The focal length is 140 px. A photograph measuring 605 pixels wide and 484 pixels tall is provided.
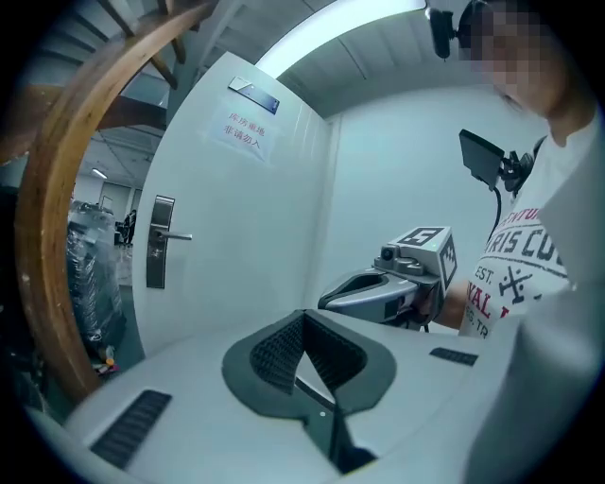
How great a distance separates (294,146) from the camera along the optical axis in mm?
745

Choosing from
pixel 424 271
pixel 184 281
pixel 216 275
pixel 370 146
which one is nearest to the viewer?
pixel 424 271

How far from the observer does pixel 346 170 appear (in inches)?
33.03

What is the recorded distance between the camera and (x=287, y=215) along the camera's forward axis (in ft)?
2.53

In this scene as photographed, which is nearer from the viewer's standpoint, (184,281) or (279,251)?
(184,281)

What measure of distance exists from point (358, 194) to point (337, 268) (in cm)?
45.8

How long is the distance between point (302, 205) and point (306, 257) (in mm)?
325

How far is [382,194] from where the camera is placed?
69.3 centimetres

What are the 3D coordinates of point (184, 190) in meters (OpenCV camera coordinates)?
(-0.449, -0.200, 0.433)

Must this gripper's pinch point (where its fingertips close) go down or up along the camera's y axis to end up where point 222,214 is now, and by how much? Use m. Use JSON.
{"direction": "up", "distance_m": 0.174}

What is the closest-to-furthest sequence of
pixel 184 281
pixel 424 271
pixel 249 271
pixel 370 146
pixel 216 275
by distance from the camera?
pixel 424 271 < pixel 184 281 < pixel 216 275 < pixel 249 271 < pixel 370 146

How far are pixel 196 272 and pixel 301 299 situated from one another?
0.64 metres

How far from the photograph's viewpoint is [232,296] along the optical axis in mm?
602

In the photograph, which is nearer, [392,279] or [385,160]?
[392,279]

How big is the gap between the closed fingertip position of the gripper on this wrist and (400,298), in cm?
9.4

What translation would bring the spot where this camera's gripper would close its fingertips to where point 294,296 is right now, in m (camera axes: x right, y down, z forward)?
(-0.063, 0.284, 0.758)

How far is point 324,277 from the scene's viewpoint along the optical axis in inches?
33.98

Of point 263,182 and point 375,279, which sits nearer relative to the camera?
point 375,279

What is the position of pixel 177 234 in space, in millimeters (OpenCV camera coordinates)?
(-472, -30, 434)

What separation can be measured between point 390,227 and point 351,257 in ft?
0.87

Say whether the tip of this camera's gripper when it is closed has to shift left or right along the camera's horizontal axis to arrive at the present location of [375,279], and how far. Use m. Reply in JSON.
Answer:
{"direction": "right", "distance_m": 0.087}

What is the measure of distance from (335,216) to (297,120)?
66.4 centimetres

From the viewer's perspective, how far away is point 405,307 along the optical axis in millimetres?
135

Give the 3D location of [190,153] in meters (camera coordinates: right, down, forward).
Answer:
(-0.441, -0.351, 0.419)

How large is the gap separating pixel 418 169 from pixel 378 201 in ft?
0.91

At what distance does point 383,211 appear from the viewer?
2.247ft

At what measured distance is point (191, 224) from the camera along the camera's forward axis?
18.39 inches
